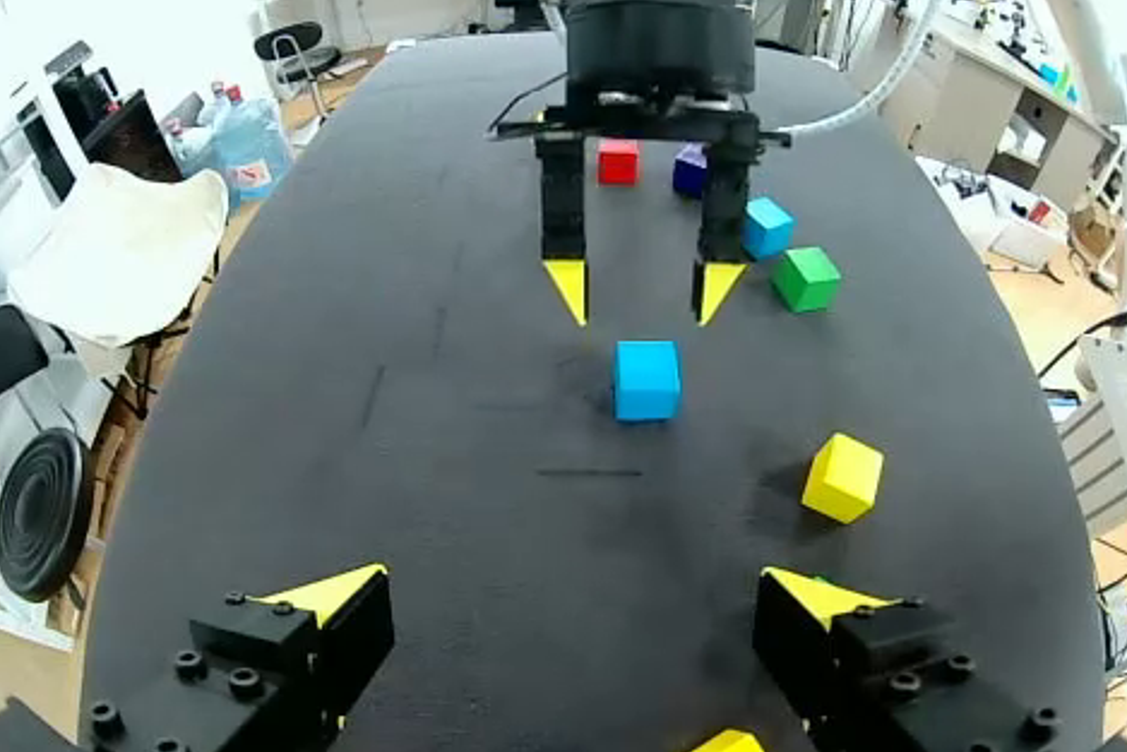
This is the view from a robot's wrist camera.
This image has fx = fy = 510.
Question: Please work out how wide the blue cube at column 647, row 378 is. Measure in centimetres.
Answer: approximately 3.1 cm

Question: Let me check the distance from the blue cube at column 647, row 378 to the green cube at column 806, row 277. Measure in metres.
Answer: approximately 0.134 m

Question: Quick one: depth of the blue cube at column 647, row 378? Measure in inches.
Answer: approximately 9.8 in

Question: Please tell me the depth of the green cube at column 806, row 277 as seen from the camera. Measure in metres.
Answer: approximately 0.289 m

